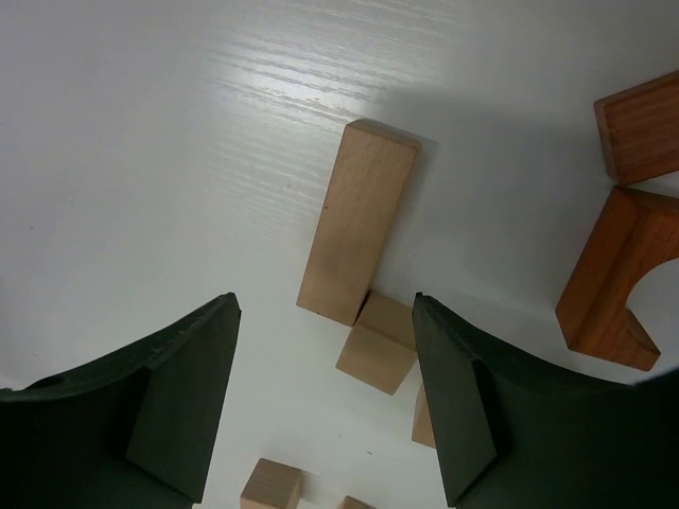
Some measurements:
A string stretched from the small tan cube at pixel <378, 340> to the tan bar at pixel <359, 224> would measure 0.05 meters.
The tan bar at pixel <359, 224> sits 0.17 meters from the camera.
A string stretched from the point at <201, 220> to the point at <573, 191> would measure 0.17 meters.
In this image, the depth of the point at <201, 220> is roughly 0.21 meters.
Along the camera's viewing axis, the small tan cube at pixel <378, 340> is 0.18 meters out.
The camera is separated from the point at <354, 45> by 0.16 meters.
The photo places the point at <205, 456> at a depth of 0.12 meters.
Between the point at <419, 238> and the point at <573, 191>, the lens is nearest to the point at <573, 191>.
